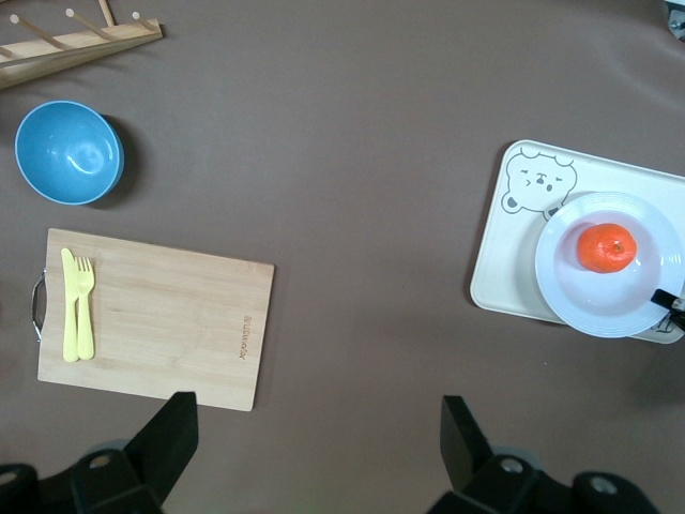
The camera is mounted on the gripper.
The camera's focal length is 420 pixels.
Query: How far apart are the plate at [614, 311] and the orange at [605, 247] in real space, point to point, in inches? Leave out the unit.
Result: 5.6
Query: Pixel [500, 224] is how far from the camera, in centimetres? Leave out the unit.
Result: 64.4
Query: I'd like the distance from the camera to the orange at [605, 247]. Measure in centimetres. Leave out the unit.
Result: 59.7
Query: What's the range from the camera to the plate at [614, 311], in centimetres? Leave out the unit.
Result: 67.4
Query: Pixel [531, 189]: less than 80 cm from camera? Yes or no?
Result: yes
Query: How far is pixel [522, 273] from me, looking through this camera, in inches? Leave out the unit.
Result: 25.9
